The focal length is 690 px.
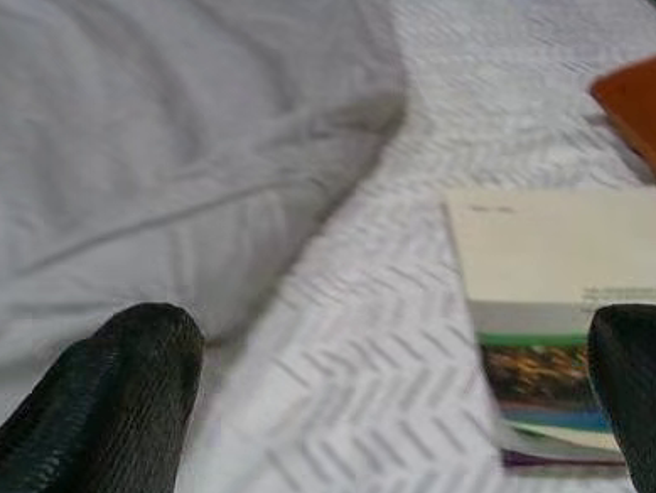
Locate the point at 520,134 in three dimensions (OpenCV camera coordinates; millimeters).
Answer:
(197, -115, 699)

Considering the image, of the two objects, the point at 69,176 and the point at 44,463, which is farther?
the point at 69,176

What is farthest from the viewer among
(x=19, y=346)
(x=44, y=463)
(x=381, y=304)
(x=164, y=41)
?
(x=164, y=41)

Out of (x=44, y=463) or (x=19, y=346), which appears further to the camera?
(x=19, y=346)

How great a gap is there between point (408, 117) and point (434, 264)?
249 millimetres

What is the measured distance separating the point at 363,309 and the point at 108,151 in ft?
0.960

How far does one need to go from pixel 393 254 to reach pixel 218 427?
206 millimetres

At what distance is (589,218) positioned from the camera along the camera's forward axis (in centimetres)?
57.6

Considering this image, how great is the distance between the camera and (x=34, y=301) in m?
0.399

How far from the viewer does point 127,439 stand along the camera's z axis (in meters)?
0.073

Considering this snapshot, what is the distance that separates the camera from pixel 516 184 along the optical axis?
0.625 meters

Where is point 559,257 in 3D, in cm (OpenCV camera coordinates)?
(18.4, 0.9, 53.6)

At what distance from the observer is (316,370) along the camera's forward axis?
44.2 centimetres

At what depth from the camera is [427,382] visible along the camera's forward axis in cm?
43.8

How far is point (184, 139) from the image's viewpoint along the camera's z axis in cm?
64.1

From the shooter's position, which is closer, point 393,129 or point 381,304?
point 381,304

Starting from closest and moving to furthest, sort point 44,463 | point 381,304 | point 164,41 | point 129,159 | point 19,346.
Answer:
point 44,463
point 19,346
point 381,304
point 129,159
point 164,41

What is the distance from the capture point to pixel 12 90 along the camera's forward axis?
71.2cm

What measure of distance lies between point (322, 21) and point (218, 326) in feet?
1.822

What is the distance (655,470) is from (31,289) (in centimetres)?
39.0

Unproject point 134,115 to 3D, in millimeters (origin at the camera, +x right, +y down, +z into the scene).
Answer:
(-187, -126, 674)

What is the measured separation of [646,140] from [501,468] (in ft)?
1.215

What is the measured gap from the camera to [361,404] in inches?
16.69
